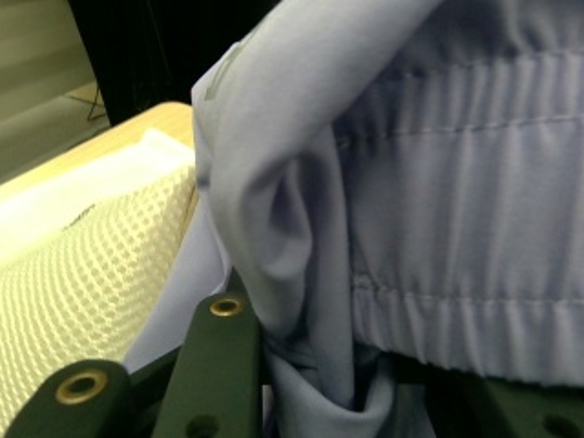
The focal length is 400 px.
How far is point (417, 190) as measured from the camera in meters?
0.062

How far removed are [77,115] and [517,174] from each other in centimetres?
196.6

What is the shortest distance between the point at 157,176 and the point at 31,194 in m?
0.126

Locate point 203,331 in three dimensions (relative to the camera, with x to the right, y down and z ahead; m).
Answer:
(-0.016, 0.020, 0.069)

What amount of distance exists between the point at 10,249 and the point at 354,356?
0.379m

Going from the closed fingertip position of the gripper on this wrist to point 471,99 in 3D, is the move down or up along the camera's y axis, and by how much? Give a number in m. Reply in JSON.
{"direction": "up", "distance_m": 0.024}

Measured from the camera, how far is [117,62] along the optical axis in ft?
4.282

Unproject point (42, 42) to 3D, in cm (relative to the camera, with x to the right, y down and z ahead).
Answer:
(-89.0, -63.0, 138.6)

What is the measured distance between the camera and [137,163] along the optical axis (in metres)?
0.454

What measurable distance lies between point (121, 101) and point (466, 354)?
60.25 inches

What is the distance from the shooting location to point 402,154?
0.063m

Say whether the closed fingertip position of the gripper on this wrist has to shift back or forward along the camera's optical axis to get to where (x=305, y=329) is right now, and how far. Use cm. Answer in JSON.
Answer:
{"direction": "back", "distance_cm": 4.0}

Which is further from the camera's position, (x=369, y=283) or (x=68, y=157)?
(x=68, y=157)

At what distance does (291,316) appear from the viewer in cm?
7.0

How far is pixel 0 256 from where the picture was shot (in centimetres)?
33.9

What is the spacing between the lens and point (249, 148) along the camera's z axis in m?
0.061

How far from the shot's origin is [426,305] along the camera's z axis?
0.062 meters

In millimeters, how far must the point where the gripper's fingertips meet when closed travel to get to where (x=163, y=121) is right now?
495

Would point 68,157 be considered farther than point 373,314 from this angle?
Yes

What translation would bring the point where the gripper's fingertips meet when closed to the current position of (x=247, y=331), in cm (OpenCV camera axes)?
(-1.7, 1.3, -4.3)

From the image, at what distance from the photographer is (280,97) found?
0.190 feet

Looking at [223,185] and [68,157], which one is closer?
[223,185]

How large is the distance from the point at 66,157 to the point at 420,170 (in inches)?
19.49

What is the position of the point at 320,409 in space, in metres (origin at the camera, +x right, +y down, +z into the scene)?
(0.005, 0.033, 0.069)
